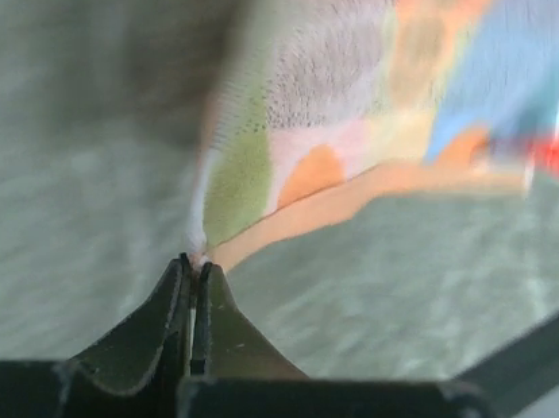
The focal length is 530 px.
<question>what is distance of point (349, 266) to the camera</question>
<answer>0.281 metres</answer>
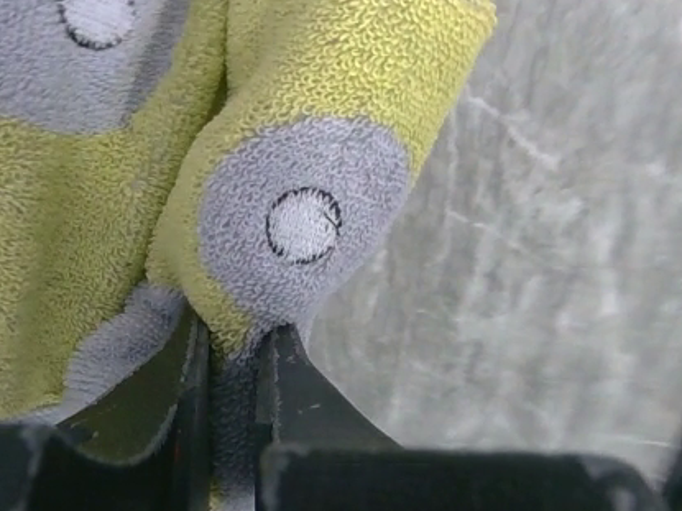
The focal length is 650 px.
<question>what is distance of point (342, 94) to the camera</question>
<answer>0.111 metres</answer>
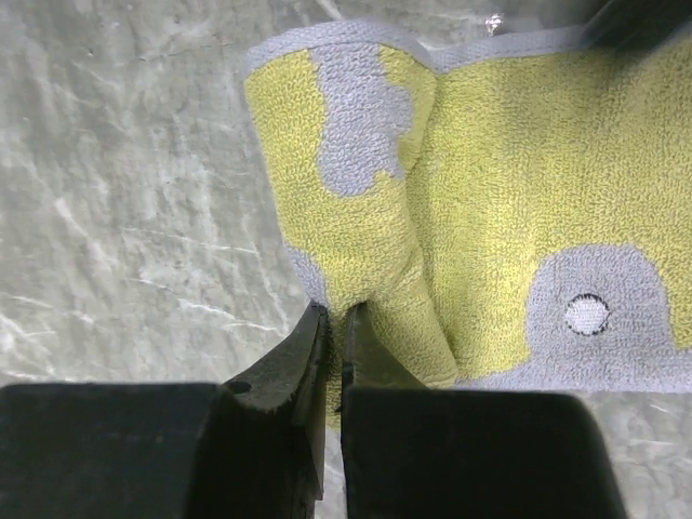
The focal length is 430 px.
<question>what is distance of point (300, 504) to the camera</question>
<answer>0.072 metres</answer>
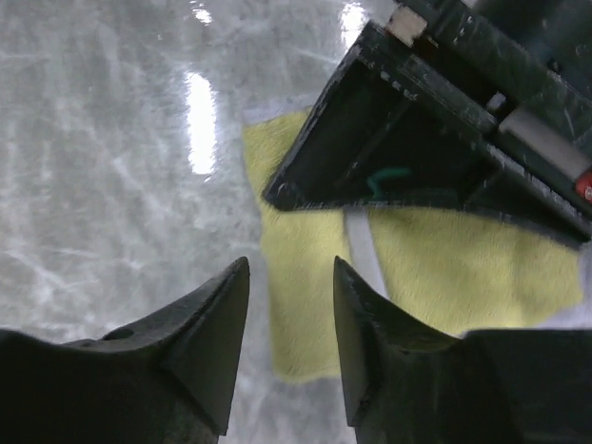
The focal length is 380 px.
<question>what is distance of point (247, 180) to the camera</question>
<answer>0.197 metres</answer>
